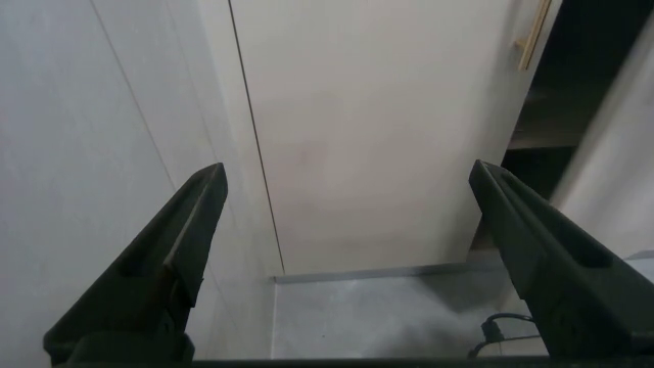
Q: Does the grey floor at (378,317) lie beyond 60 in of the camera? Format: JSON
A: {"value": false}
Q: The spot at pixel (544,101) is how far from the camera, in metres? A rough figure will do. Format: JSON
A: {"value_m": 0.49}
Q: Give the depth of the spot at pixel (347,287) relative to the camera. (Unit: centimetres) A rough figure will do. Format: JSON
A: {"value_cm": 77}
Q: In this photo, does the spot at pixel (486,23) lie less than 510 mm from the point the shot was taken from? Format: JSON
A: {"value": true}
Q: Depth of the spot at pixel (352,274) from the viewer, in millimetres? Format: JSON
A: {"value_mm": 781}
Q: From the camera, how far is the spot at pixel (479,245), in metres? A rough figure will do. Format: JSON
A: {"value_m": 0.71}
